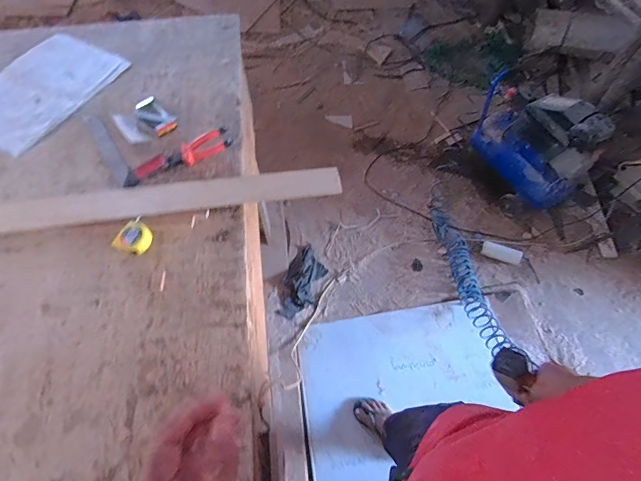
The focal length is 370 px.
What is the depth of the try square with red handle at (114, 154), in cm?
94.4
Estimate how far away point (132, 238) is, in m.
0.785
